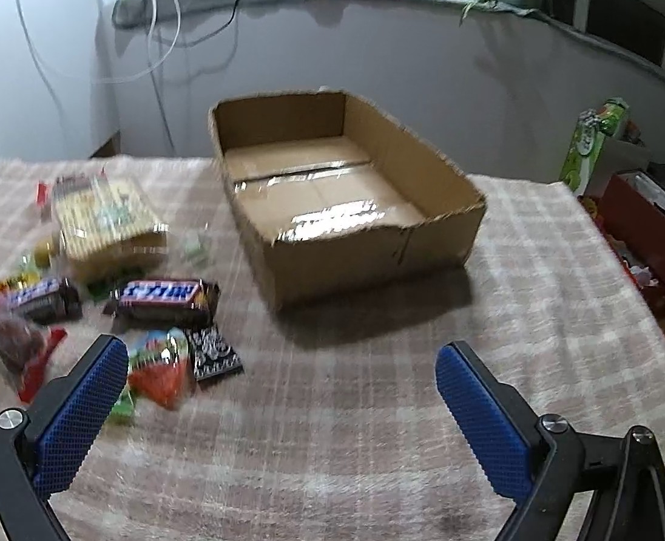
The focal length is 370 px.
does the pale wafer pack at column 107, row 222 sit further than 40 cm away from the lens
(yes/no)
No
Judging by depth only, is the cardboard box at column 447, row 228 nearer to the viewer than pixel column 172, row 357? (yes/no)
No
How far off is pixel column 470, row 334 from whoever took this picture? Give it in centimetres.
I'd say 24 cm.
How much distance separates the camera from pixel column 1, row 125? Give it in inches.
Roughly 15 in.
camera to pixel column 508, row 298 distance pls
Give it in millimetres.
Roughly 266 mm.
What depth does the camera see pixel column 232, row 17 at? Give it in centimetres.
58 cm or so.
